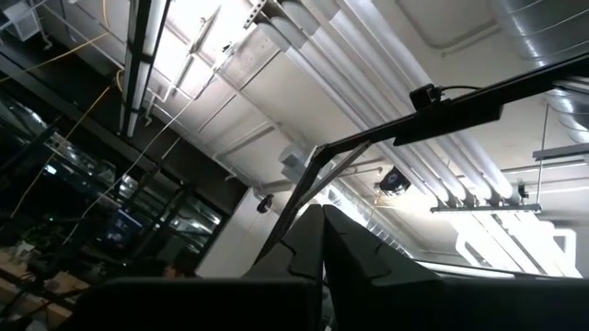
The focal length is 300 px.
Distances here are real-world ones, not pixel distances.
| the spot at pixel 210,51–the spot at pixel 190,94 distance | 0.99 meters |
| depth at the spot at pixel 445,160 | 2.00 meters |
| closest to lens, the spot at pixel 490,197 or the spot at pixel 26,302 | the spot at pixel 26,302 |
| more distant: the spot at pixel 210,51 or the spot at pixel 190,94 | the spot at pixel 190,94 |
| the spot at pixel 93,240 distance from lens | 3.38 meters |
